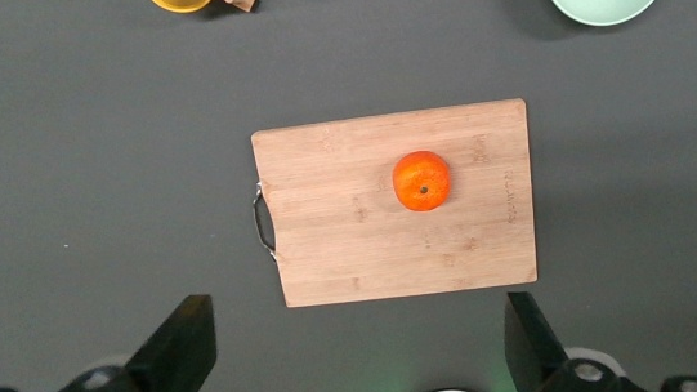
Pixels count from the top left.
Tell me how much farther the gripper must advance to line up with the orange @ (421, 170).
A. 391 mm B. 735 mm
A
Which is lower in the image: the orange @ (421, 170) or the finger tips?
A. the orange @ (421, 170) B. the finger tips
B
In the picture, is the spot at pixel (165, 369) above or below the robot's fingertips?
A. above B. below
B
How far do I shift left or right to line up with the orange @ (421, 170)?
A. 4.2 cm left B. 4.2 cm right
B
